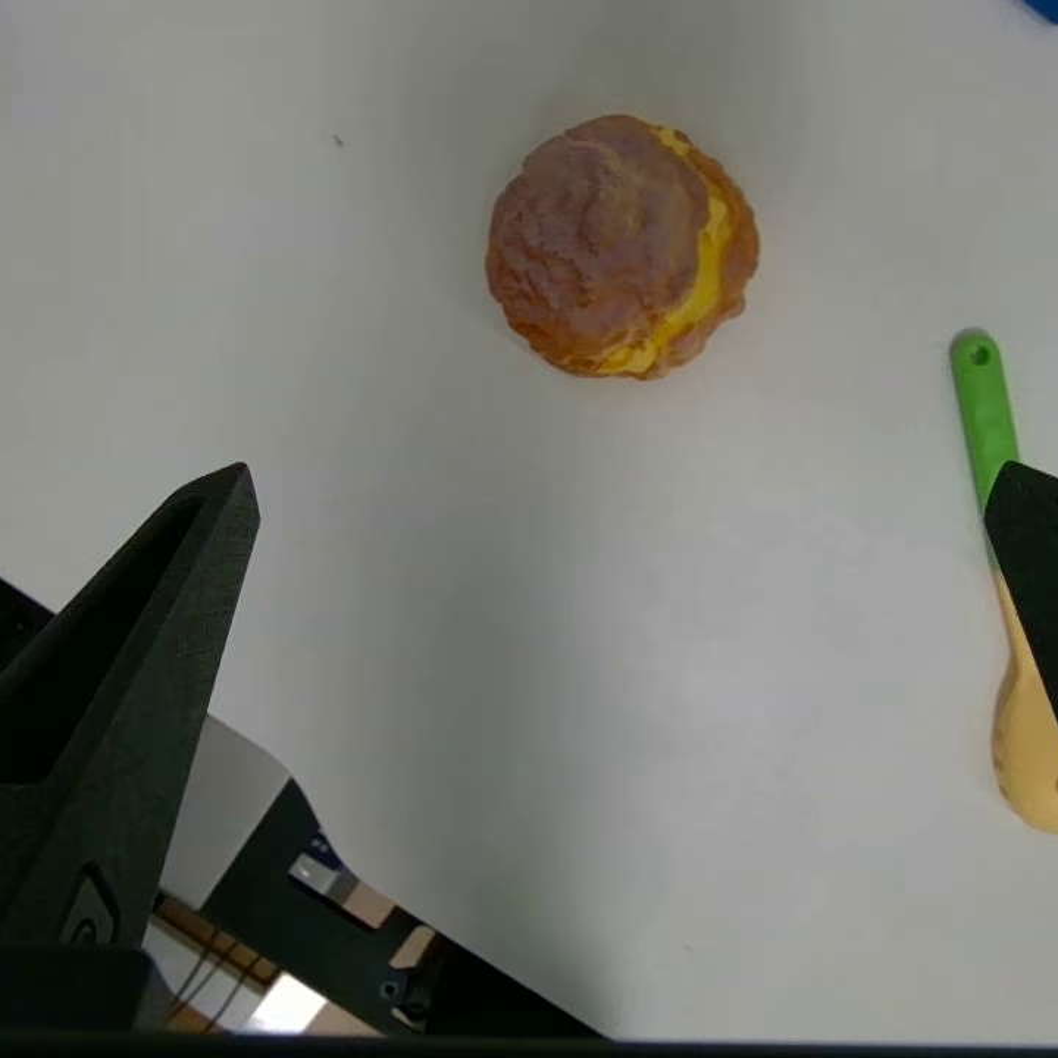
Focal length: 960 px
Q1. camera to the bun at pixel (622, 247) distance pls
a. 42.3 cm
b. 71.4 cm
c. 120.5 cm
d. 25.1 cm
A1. d. 25.1 cm

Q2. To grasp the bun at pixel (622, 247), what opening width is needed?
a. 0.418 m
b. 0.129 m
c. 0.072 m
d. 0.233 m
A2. c. 0.072 m

